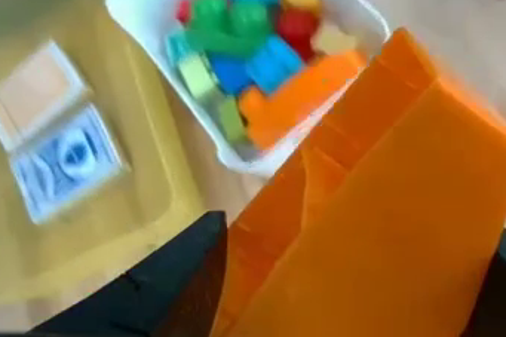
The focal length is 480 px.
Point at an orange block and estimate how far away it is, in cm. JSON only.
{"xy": [373, 230], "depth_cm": 8.2}
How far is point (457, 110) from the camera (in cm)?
7.6
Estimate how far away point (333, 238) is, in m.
0.082
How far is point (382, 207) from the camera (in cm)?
8.0
